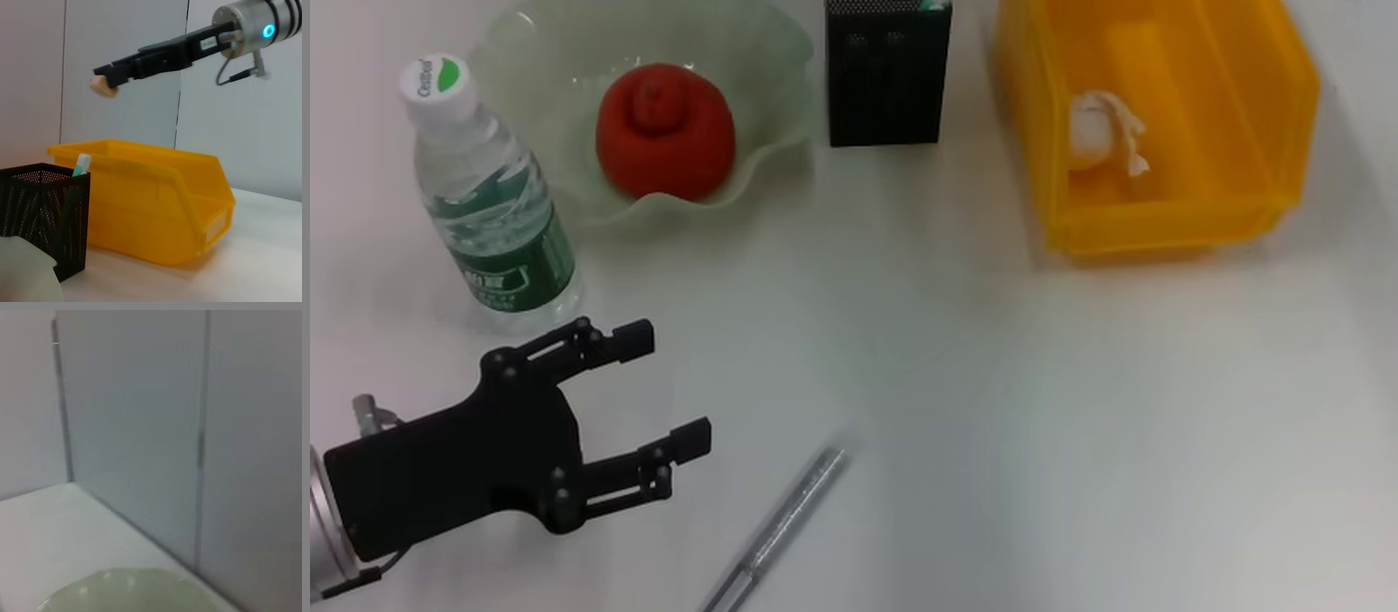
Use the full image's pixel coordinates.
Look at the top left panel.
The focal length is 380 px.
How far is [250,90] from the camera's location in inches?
34.24

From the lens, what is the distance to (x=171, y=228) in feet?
1.419

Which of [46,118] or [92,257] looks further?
[46,118]

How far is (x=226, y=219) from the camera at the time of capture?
0.517m

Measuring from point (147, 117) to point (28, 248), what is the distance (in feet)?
1.728

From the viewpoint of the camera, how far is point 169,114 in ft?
3.055

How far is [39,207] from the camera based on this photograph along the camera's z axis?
0.365 metres

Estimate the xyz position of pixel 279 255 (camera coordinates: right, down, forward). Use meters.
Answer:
(0.173, 0.141, 0.514)

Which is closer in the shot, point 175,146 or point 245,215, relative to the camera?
point 245,215

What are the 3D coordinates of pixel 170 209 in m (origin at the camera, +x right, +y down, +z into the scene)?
(0.022, 0.066, 0.429)

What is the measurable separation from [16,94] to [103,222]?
0.209 meters

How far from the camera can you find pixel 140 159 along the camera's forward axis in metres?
0.582

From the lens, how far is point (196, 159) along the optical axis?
541 mm

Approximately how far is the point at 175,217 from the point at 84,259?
0.109 m

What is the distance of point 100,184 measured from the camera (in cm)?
46.8

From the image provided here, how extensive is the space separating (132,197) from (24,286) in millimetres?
166

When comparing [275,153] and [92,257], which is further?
[275,153]

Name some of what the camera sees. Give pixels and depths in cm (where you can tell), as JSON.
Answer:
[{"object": "glue stick", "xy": [79, 166], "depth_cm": 40.4}, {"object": "small beige eraser", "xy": [103, 87]}]
